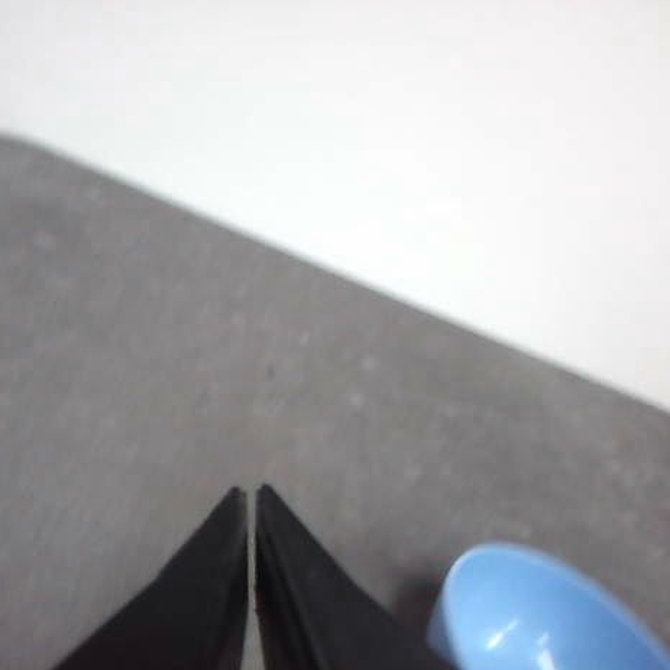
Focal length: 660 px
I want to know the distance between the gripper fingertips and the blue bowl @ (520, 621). 29.1cm.
